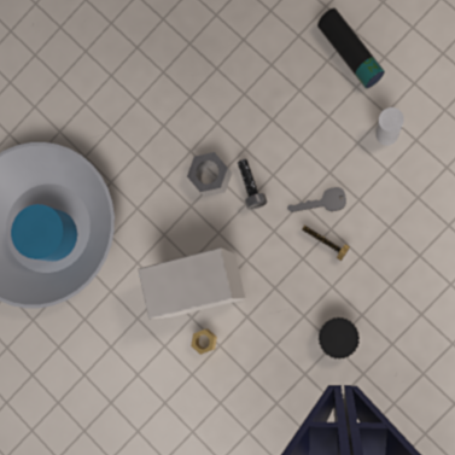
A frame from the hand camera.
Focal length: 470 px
wrist view, how much up or down to line the jaws with the cylinder (cm)? up by 6.8 centimeters
wrist view, how much up or down to line the jaws with the nut @ [200, 167] (cm)? up by 3.3 centimeters
wrist view, how much up or down to line the jaws with the bolt @ [250, 187] (cm)? up by 1.7 centimeters
wrist view, how much up or down to line the jaws with the key (cm)? up by 0.5 centimeters
